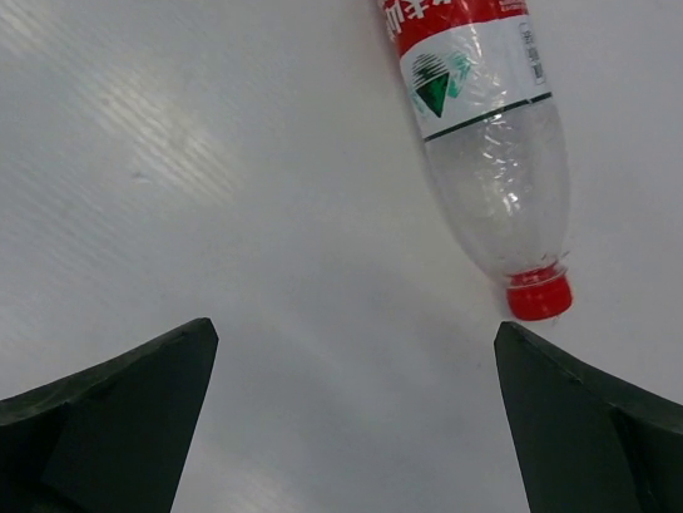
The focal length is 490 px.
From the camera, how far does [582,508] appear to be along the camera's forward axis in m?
0.084

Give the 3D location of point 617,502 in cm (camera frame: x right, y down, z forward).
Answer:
(4.2, 3.8, 7.2)

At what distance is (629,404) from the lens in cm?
7.9

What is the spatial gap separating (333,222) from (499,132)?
0.094 metres

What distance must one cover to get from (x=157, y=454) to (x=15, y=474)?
0.149 ft

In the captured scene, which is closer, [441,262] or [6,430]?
[6,430]

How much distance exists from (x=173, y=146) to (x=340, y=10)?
10.7 centimetres

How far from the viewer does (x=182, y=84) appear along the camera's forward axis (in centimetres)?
24.1

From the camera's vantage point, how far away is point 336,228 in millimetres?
258

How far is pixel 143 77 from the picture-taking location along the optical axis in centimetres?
23.8

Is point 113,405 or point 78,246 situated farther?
point 78,246

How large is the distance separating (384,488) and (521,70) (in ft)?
0.742

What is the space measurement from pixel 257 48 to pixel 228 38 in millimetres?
14

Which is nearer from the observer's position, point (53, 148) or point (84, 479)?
point (84, 479)

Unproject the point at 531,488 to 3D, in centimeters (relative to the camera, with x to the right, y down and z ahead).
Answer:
(4.5, 5.5, 11.2)

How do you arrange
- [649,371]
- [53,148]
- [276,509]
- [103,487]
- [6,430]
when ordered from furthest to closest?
1. [649,371]
2. [276,509]
3. [53,148]
4. [103,487]
5. [6,430]

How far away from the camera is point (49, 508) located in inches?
3.05

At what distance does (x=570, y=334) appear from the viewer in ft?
0.935

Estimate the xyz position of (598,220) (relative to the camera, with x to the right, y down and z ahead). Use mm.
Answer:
(153, -22, 283)

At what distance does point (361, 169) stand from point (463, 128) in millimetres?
63

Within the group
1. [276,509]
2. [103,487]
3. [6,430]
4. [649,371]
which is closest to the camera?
[6,430]

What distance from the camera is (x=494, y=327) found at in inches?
10.89

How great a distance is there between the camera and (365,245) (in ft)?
0.856
